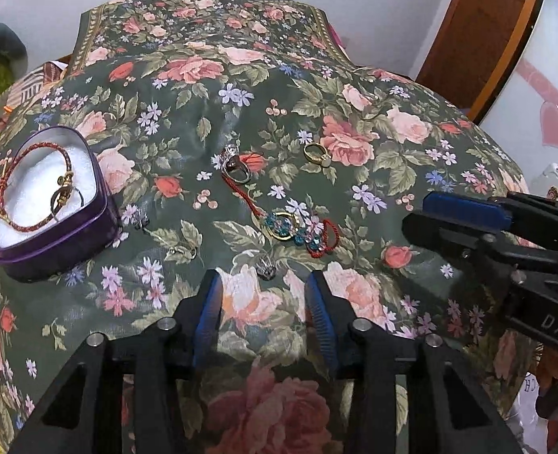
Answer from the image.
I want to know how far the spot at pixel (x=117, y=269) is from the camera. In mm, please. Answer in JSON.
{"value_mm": 109}
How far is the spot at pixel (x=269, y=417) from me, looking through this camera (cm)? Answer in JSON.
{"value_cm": 8.8}
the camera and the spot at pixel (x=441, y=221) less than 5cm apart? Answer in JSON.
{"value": false}
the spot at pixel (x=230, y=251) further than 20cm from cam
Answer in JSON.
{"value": false}
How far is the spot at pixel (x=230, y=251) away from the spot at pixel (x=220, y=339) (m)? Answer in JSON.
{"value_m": 0.048}
